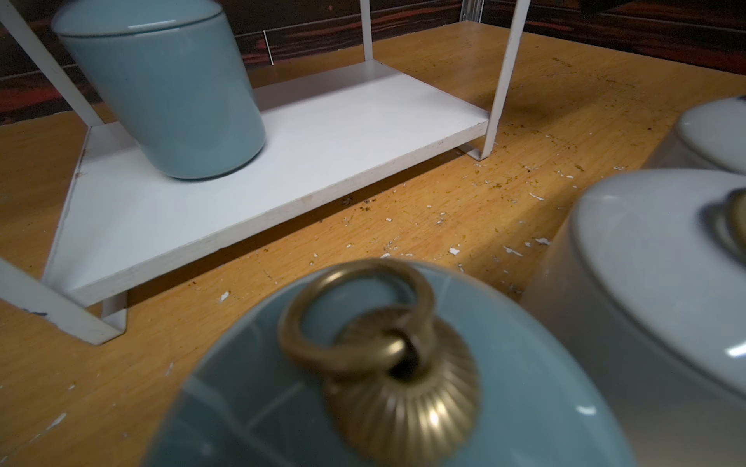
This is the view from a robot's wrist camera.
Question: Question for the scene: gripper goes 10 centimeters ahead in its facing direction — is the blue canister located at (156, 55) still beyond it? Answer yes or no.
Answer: no

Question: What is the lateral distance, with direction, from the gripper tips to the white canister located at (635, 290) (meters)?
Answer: 0.059 meters right

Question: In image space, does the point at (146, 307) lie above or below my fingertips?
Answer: above

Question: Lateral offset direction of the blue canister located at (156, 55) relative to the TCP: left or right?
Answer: left

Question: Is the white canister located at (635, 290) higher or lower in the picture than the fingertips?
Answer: higher

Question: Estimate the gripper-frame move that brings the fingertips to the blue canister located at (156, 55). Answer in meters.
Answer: 0.105 meters left, 0.103 meters up, 0.081 meters forward

